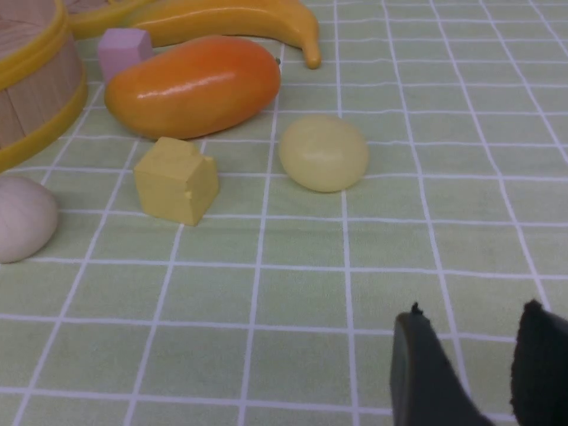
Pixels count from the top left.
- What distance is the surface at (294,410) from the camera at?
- The scene depth at the surface at (294,410) is 23.0cm.
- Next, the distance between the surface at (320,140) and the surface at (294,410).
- A string stretched from the surface at (320,140) to the surface at (294,410) would measure 15.7cm.
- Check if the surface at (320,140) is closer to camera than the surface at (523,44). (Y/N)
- Y
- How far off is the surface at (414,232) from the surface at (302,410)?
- The real-world distance between the surface at (302,410) and the surface at (414,232) is approximately 12.7cm.
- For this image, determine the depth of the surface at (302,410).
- The surface at (302,410) is at a depth of 23.0cm.
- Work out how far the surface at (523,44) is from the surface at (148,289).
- The 3D distance between the surface at (523,44) and the surface at (148,289) comes to 38.8cm.
